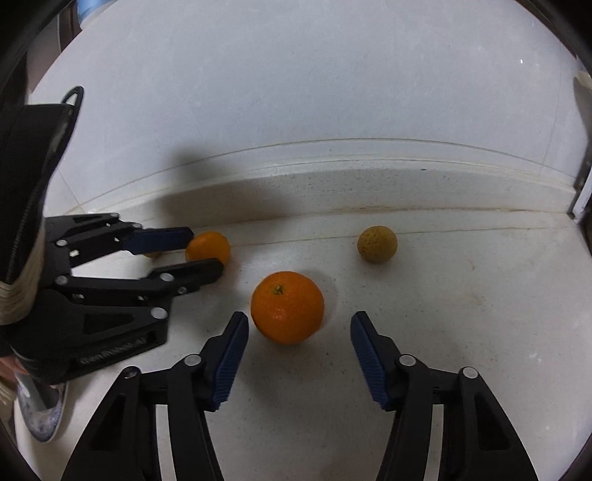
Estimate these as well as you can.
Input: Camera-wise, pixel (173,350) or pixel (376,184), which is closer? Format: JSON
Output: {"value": "pixel (173,350)"}
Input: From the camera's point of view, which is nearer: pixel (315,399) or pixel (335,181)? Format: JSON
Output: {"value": "pixel (315,399)"}
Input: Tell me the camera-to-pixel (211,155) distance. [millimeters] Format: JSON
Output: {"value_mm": 168}
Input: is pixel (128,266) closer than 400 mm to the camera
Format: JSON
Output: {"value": true}
